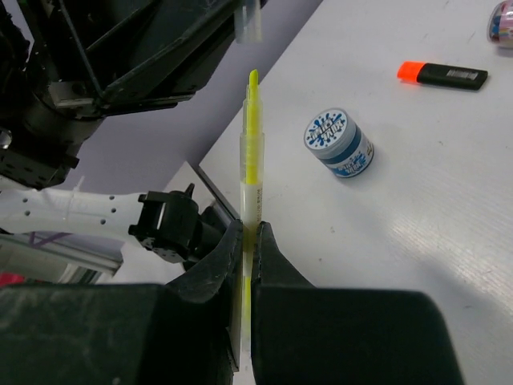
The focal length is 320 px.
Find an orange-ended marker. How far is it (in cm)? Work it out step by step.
Pixel: (443, 74)
Opposite edges: (398, 69), (485, 81)
Apparent span = √((485 − 398)² + (81 − 69)²) = 88 px
Physical span ≈ 10.6 cm
Distance = focal length × physical span / apparent span = 320 × 10.6 / 88 = 38.5 cm
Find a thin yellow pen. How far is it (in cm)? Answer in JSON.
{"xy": [251, 152], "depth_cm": 12.6}
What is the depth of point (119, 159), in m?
0.665
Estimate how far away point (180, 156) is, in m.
0.723
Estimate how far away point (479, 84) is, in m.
0.346
